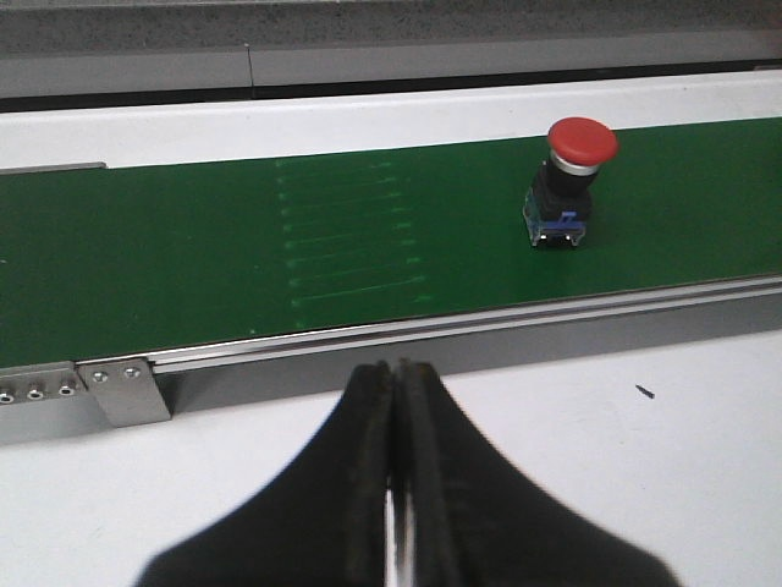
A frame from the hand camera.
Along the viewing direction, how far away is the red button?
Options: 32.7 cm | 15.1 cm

32.7 cm

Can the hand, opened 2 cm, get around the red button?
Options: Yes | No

No

